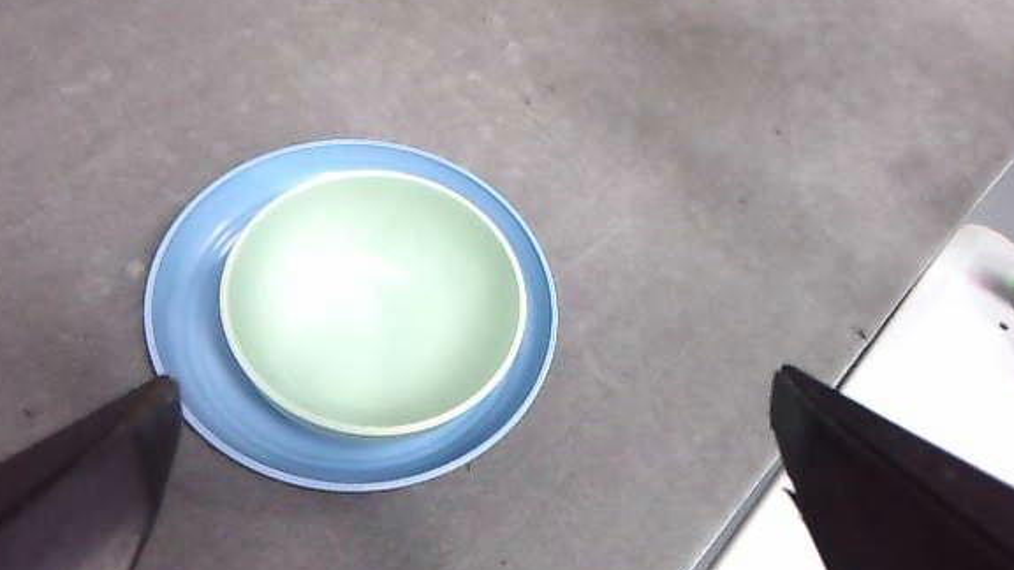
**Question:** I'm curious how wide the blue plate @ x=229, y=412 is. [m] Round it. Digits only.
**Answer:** 0.20

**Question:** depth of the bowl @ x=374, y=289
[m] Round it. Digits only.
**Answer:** 0.42

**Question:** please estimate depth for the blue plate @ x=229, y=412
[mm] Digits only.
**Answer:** 370

